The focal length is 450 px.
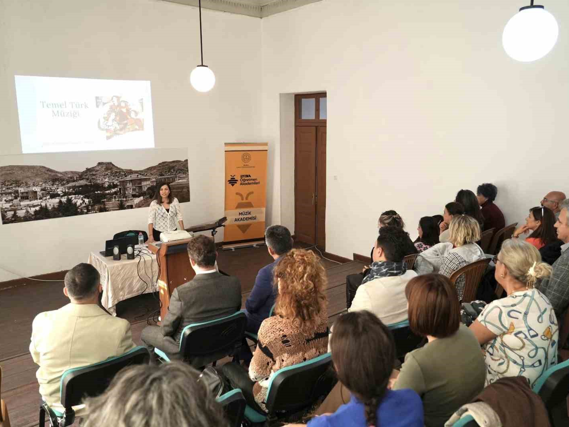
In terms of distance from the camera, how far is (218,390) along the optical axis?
6.53ft

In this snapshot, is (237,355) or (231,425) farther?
(237,355)

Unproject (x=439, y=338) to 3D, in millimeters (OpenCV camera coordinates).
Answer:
(654, 528, 1876)

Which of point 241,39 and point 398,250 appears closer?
point 398,250

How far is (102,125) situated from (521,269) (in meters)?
5.87

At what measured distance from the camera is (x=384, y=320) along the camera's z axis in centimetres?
267

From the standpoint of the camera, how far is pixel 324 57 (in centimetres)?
676

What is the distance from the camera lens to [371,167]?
20.8 ft

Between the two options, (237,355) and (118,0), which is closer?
(237,355)

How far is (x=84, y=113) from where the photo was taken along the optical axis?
633 centimetres

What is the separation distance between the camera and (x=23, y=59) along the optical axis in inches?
227

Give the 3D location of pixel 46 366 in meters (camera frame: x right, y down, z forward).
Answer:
(-1.26, 0.81, 2.42)

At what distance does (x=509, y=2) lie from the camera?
4588mm

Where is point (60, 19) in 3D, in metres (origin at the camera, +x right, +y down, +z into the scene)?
(-2.92, -2.52, 5.96)

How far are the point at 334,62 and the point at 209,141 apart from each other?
2.44 meters

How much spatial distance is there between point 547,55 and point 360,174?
2.78 m

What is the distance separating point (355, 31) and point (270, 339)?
5.19 metres

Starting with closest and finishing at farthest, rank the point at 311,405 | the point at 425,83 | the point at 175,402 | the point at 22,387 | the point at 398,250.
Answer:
the point at 175,402, the point at 311,405, the point at 398,250, the point at 22,387, the point at 425,83

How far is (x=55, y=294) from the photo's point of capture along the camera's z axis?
5.76 meters

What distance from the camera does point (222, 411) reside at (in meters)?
0.99

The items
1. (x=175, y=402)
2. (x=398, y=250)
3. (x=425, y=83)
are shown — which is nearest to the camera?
(x=175, y=402)

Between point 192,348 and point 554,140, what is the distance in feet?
13.1

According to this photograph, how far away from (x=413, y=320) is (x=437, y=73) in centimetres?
423
